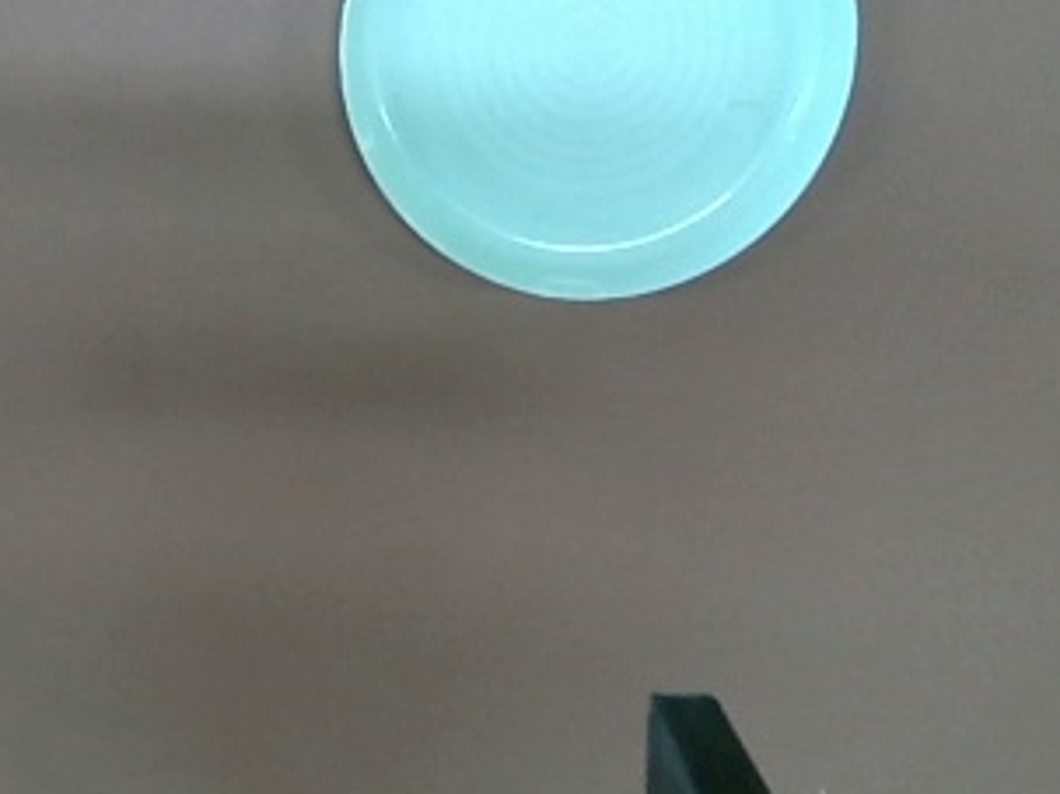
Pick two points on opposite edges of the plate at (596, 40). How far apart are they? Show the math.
True size ~ 18.5 cm
Edges: (341, 41), (855, 41)
Size in the image = 855 - 341 = 514 px
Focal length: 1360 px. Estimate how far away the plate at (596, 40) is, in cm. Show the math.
Depth = focal length * true size / size in the image = 1360 * 18.5 / 514 = 48.9 cm
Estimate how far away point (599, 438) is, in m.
0.538
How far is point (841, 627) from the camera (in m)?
0.555
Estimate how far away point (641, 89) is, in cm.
50.1
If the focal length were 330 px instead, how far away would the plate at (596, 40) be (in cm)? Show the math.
Depth = focal length * true size / size in the image = 330 * 18.5 / 514 = 11.9 cm
